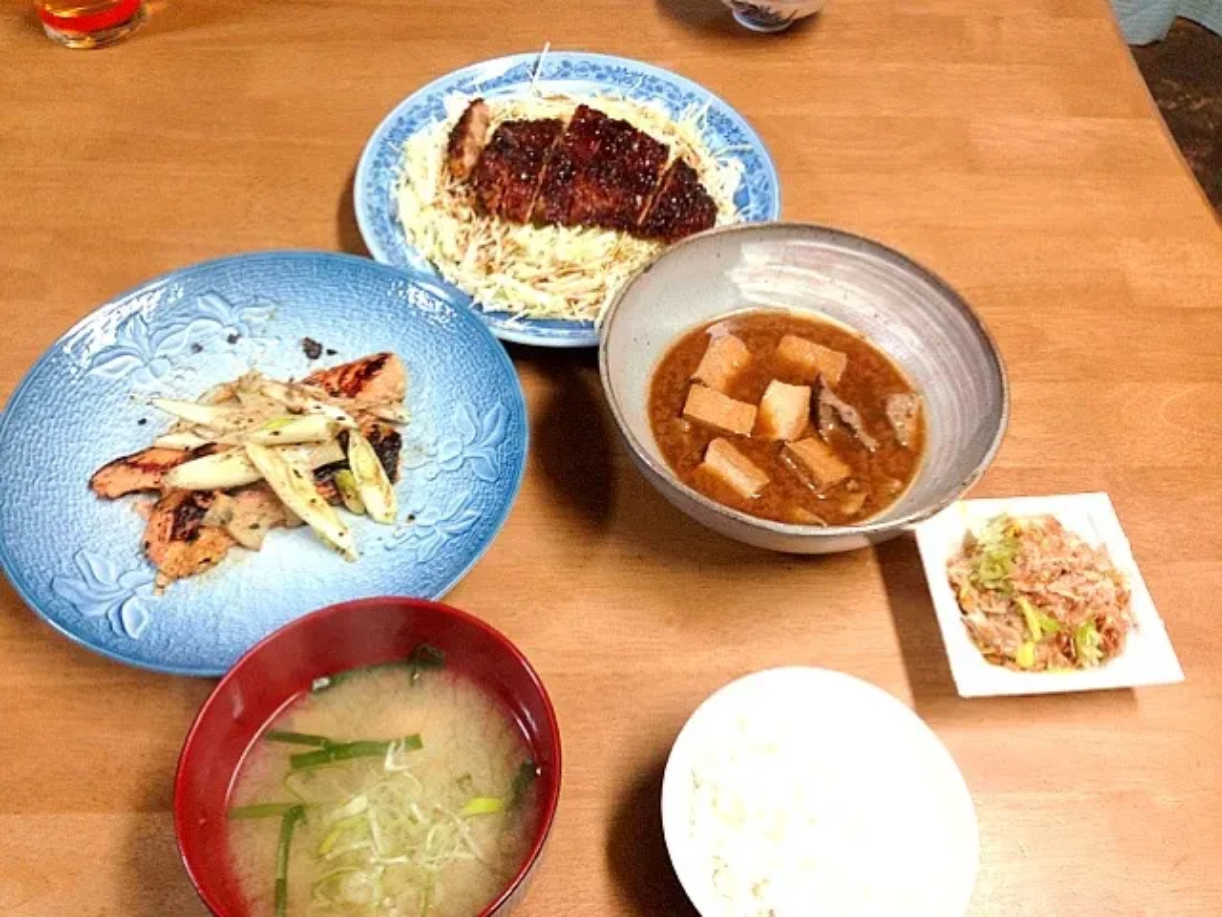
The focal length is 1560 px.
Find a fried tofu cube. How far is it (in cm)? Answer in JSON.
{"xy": [718, 411], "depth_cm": 72.5}
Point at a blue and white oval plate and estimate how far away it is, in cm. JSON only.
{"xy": [548, 83], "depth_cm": 90.9}
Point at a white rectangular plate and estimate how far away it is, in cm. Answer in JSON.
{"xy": [1093, 530], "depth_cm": 70.9}
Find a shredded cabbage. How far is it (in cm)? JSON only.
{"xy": [541, 251], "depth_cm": 82.6}
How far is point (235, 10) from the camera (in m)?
0.964
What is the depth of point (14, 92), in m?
0.902
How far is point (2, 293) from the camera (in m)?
0.789
